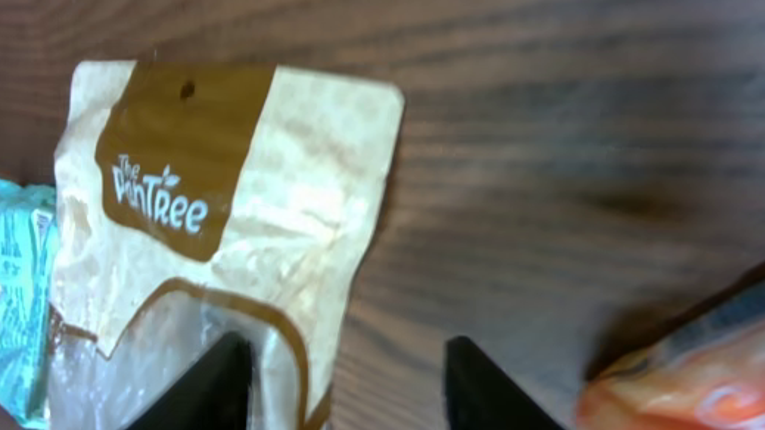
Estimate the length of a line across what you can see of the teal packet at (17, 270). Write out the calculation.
Real size ≈ 12.1 cm
Edge pixels: (14, 416), (20, 185)
Size in pixels = √((20 − 14)² + (416 − 185)²) = 231 px
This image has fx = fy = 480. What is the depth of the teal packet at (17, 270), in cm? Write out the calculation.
Distance = focal length × real size ÷ size in pixels = 480 × 12.1 ÷ 231 = 25.1 cm
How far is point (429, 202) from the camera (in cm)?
14.8
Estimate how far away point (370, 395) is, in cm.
16.9
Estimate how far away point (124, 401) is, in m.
0.18
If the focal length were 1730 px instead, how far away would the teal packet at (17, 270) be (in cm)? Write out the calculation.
Distance = focal length × real size ÷ size in pixels = 1730 × 12.1 ÷ 231 = 90.6 cm
